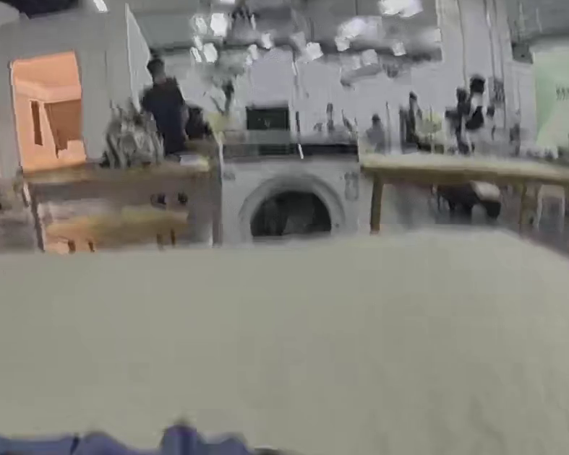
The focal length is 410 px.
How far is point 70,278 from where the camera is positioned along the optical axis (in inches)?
32.07

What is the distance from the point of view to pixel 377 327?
0.689 meters

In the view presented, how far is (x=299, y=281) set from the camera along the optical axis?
0.880 metres

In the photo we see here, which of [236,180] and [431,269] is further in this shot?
[236,180]

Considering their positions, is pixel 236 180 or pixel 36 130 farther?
pixel 36 130

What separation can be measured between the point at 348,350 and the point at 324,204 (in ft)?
3.988

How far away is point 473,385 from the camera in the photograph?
0.531m

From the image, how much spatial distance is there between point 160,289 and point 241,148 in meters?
0.956

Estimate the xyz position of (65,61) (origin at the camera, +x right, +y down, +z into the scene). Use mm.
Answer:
(-3219, -2748, 5550)

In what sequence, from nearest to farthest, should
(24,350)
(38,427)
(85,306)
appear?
(38,427) < (24,350) < (85,306)

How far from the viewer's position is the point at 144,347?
0.566 meters

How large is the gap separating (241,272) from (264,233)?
2.759 ft

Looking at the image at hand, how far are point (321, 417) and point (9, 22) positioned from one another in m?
7.261

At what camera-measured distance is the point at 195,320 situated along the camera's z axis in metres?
0.672

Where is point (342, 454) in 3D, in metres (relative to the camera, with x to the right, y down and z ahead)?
(0.076, 0.232, 0.399)

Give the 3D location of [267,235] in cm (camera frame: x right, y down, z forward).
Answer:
(-7.3, 3.5, 176.7)

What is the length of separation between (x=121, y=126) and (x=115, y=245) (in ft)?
1.812

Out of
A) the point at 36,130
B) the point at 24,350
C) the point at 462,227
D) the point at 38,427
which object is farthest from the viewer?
the point at 36,130

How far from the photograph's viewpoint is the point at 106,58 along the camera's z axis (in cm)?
569.9

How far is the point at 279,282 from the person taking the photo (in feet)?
2.866

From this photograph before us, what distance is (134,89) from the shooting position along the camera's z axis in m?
6.041

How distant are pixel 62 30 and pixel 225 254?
20.578 ft

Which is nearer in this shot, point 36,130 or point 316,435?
point 316,435
